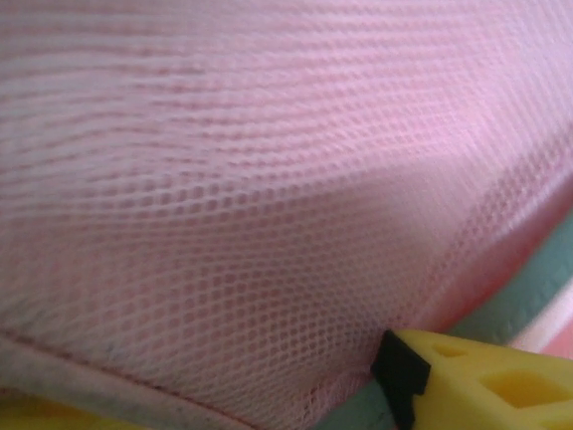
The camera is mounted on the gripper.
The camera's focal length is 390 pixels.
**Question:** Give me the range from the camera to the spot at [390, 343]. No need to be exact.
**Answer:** That's 8 centimetres.

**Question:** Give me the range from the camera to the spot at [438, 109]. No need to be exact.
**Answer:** That's 7 centimetres.

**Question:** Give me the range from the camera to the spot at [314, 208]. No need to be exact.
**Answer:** That's 7 centimetres.

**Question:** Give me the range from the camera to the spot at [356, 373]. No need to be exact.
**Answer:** That's 9 centimetres.

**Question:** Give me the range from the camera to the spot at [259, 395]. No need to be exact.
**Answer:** That's 8 centimetres.

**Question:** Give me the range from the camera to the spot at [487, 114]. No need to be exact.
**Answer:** That's 8 centimetres.

